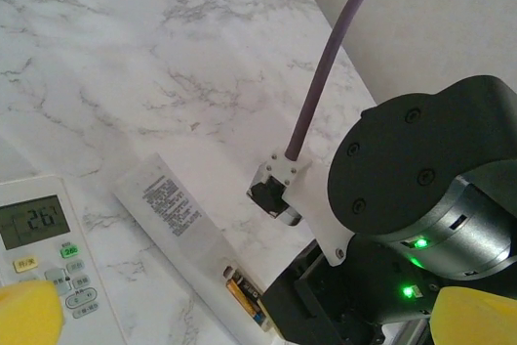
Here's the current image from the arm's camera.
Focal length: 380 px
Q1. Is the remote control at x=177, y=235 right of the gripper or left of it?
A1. left

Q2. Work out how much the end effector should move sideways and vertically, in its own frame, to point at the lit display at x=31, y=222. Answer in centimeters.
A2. left 13.4 cm, down 6.3 cm

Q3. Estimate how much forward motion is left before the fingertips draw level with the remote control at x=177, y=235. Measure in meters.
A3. approximately 0.169 m

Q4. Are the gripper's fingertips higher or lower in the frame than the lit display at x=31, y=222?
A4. lower

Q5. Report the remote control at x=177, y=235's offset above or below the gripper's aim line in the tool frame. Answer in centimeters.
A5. down 10.6 cm

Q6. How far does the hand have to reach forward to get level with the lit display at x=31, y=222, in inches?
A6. approximately 4.8 in

